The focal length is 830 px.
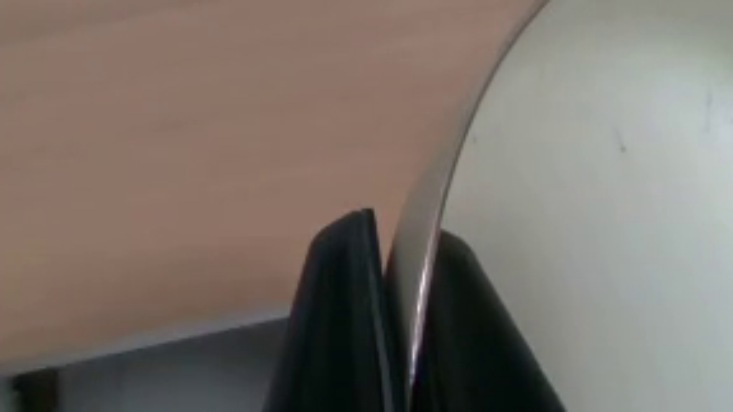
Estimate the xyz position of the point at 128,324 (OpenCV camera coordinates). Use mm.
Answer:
(-106, 53, 363)

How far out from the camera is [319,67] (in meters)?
0.489

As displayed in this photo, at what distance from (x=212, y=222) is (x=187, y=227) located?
13 mm

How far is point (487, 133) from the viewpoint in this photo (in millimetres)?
146

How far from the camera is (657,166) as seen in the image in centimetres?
16.7

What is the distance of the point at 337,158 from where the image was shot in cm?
43.5

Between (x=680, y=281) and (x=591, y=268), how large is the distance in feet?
0.073

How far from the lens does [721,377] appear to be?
0.537 feet

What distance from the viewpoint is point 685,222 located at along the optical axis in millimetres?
168

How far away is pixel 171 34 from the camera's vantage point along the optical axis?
51.3cm

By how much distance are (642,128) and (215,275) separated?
0.829 feet

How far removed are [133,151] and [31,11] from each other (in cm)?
15.5

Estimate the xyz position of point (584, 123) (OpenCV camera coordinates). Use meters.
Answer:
(0.040, -0.015, 0.158)

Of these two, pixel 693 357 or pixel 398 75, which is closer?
pixel 693 357

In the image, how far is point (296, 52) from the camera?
0.500 m

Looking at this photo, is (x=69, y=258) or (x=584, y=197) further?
(x=69, y=258)

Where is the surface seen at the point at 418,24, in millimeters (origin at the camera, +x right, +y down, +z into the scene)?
(31, -109, 517)

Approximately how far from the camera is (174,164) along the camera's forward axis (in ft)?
1.427

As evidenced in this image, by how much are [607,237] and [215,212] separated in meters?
0.279

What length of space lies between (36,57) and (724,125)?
1.410 ft

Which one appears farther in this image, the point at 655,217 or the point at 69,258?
the point at 69,258
